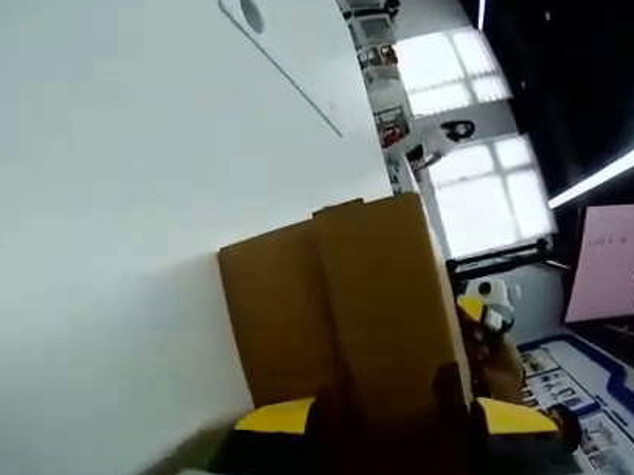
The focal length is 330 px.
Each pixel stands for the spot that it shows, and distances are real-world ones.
Distance, the point at (213, 278) to the point at (578, 387)? Answer in a sentence. -> Measured point to point, the point at (213, 278) and the point at (578, 387) are 3488 mm apart.
Seen from the camera, which is farther off, the point at (432, 22) or the point at (201, 275)? Answer in a sentence. -> Checking the point at (432, 22) against the point at (201, 275), the farther from the camera turns out to be the point at (432, 22).
Distance from the point at (201, 275) to the point at (625, 323)? Answer in a sentence. -> The 3D distance between the point at (625, 323) and the point at (201, 275) comes to 4259 mm.
Estimate how far from the lens the point at (196, 135) is. Answer in a sentence. -> From the viewpoint of this photo, the point at (196, 135) is 156 mm away.
which one closer to camera, the point at (625, 323) or the point at (213, 278)? Answer in a sentence. -> Measured from the camera, the closer of the point at (625, 323) and the point at (213, 278) is the point at (213, 278).
